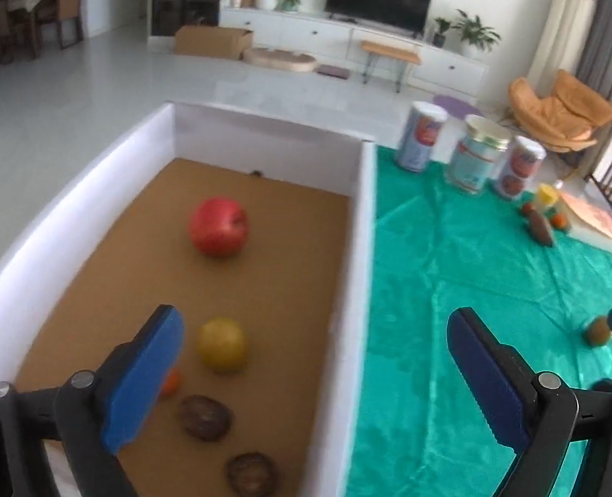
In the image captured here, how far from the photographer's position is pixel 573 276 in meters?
0.443

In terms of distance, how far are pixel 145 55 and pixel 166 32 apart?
42.9 cm

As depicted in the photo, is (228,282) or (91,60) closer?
(228,282)

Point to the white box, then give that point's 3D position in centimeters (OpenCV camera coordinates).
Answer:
(361,235), at (5.0, -1.1, 29.7)

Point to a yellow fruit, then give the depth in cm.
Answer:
[221, 344], 26.6 cm

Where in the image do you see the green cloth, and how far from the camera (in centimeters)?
(480, 289), 40.2 centimeters

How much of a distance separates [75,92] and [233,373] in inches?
100.05

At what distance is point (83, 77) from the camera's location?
200.5cm

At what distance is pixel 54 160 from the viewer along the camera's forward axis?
130.6 cm

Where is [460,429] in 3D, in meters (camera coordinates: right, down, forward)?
(0.150, 0.184, 0.273)

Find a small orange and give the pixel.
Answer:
(171, 383)

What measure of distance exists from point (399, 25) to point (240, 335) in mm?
2910

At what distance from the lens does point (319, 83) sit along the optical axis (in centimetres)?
225.4

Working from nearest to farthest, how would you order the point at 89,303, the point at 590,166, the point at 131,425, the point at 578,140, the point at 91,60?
the point at 131,425 → the point at 89,303 → the point at 578,140 → the point at 590,166 → the point at 91,60

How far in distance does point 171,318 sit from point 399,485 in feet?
0.850

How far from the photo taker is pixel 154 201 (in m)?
0.420

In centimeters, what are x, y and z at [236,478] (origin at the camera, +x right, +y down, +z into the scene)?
(-5.3, 17.7, 20.7)

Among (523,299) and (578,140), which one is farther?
(578,140)

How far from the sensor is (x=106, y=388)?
66 millimetres

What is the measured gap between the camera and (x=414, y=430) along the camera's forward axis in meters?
0.271

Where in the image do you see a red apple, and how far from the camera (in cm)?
(219, 226), 34.2 cm

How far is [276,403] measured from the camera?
276 millimetres
